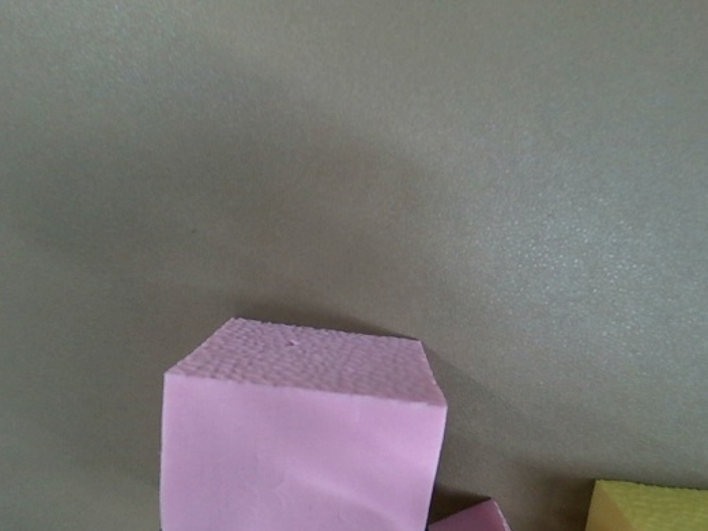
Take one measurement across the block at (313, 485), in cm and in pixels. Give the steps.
Real size: about 5.9 cm
Endpoints: (161, 467), (428, 499)
Apparent size = sqrt((428 - 161)^2 + (499 - 467)^2) = 269 px
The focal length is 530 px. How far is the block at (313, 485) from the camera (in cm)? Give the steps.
Distance from the camera = focal length * real size / apparent size = 530 * 5.9 / 269 = 11.6 cm
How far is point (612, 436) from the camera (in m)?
0.17
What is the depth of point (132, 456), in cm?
18.0
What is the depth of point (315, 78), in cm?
14.9
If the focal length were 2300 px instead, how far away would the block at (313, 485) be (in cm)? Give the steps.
Distance from the camera = focal length * real size / apparent size = 2300 * 5.9 / 269 = 50.4 cm
